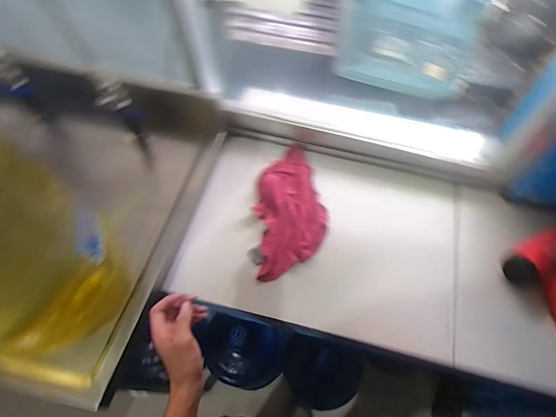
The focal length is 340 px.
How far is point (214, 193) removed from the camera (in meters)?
0.810

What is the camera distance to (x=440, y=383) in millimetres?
1250

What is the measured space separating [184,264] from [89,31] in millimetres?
482

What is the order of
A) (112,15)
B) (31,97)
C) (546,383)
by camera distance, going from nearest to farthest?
(546,383)
(112,15)
(31,97)

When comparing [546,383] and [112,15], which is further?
[112,15]

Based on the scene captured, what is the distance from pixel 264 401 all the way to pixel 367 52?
1.245 metres

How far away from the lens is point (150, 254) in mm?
697

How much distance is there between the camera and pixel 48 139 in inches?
37.21

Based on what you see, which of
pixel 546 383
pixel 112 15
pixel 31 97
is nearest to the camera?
pixel 546 383

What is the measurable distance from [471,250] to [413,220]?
137 millimetres

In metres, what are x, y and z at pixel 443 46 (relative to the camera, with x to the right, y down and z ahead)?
(0.279, -0.271, 0.551)

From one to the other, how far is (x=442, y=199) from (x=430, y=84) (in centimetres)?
28.2

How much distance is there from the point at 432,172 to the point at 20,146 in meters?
0.965

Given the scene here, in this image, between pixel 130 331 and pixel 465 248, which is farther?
pixel 465 248

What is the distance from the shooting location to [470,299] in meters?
0.660

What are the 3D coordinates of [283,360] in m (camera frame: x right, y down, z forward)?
(0.019, 0.452, 1.022)

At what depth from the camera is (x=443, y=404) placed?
4.044 feet

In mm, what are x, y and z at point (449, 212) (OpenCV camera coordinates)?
(398, 8, 758)

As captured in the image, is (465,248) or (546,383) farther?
(465,248)

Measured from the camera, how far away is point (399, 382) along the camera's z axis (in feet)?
4.167

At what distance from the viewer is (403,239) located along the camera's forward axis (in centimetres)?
73.5

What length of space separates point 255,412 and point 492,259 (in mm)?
1038

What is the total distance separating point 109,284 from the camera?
626 mm
